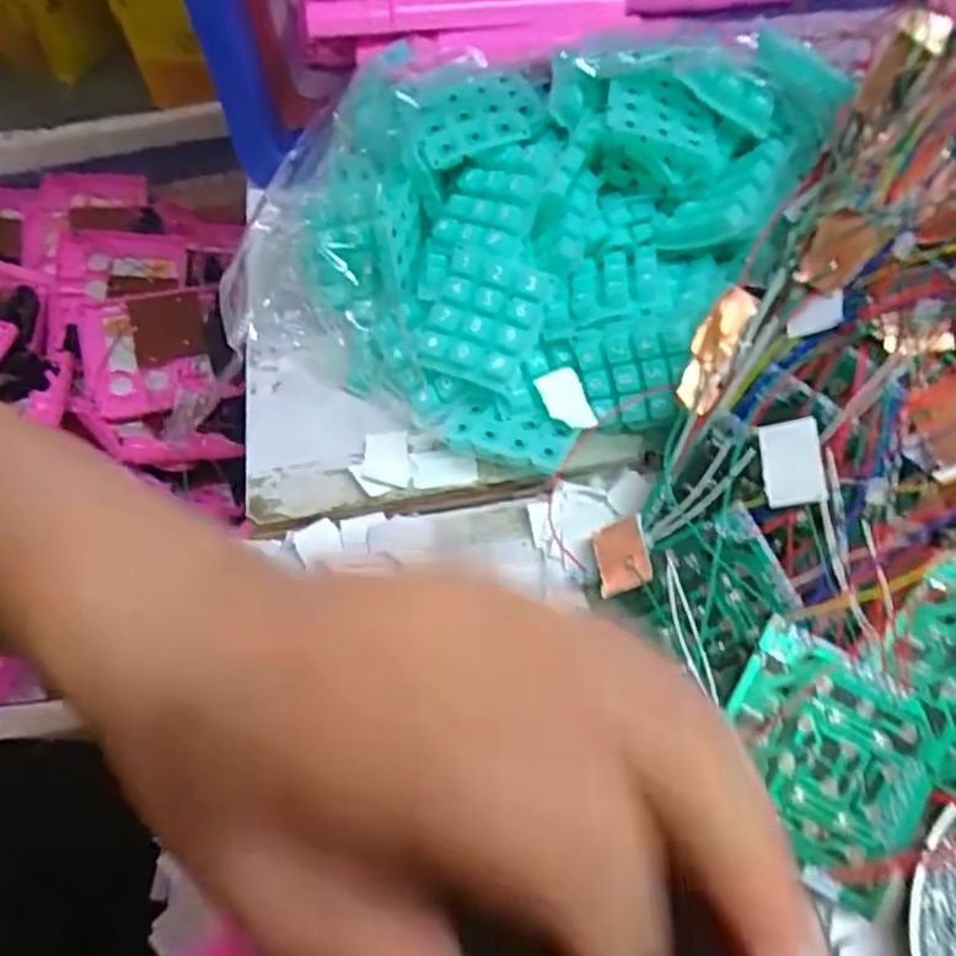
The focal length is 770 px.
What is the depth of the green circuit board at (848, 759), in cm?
25.6
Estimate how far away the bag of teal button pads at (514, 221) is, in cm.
36.3
